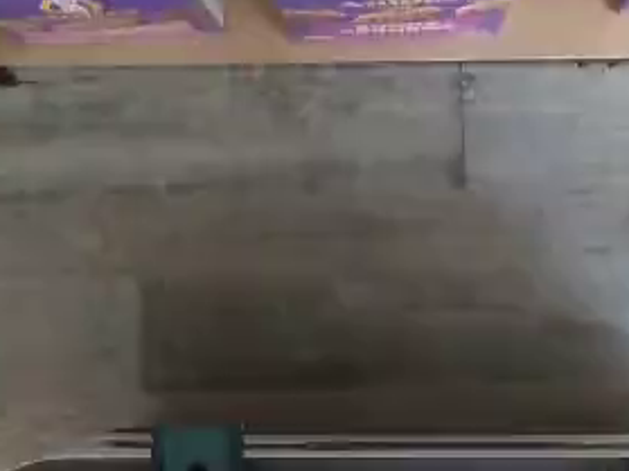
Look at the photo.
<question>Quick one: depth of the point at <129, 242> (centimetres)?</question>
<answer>101.4</answer>
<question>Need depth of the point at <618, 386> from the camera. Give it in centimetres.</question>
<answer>99.2</answer>
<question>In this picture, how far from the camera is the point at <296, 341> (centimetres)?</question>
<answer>100.7</answer>
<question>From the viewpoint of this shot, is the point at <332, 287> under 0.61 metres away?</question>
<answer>no</answer>
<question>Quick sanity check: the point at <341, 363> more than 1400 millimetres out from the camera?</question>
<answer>no</answer>
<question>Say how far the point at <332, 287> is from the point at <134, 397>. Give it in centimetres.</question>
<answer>16.9</answer>
